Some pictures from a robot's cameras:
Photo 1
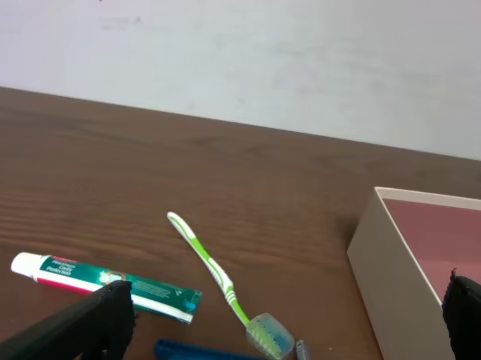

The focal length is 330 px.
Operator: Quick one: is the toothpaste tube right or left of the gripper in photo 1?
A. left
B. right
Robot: A
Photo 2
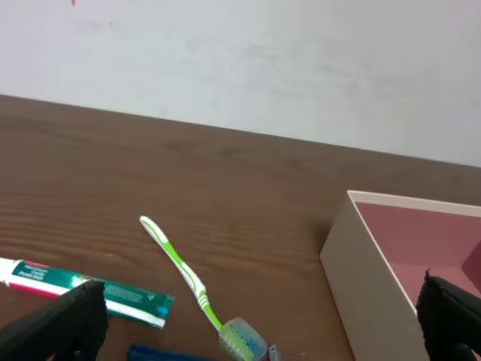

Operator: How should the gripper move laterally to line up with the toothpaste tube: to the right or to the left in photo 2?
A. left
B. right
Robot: A
